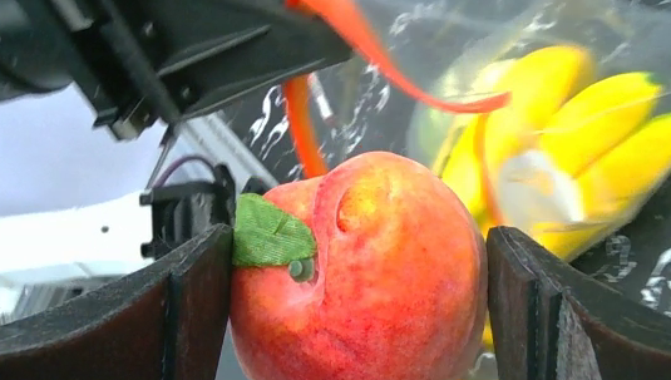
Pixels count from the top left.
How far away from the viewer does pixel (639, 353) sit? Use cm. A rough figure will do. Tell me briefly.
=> The distance from the camera to pixel (639, 353) is 6 cm.
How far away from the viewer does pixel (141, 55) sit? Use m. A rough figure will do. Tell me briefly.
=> From the lens, pixel (141, 55) is about 0.22 m away.
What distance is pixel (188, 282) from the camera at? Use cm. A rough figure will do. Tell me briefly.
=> From the lens, pixel (188, 282) is about 11 cm away.
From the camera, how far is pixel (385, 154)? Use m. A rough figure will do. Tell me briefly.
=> In camera coordinates, pixel (385, 154) has a depth of 0.14 m.
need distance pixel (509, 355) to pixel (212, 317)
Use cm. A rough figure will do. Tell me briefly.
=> The actual distance between pixel (509, 355) and pixel (212, 317) is close to 7 cm.
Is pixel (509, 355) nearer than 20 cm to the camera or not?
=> Yes
